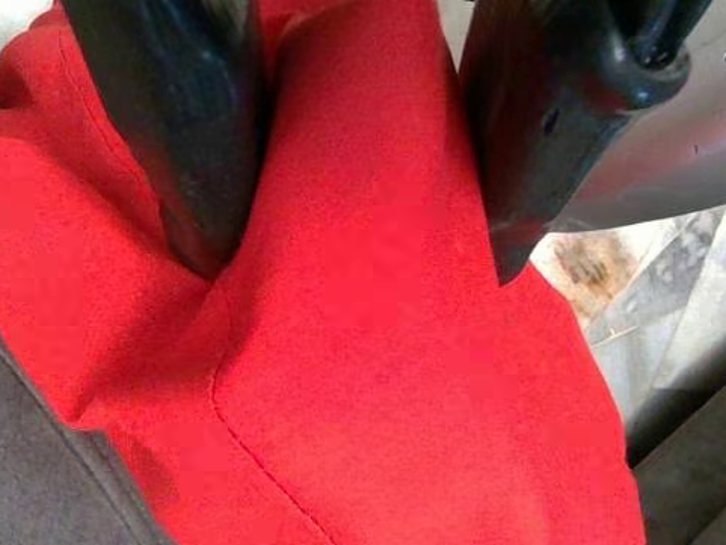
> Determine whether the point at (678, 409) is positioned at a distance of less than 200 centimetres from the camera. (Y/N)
Y
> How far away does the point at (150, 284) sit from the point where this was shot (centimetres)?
9.2 centimetres, roughly.
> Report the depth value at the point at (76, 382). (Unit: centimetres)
Close to 9.9 centimetres.
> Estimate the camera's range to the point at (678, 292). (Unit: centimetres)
98.2 centimetres from the camera.
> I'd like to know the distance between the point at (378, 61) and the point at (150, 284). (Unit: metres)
Roughly 0.050 metres.
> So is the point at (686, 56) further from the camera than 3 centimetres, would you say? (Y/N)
Y
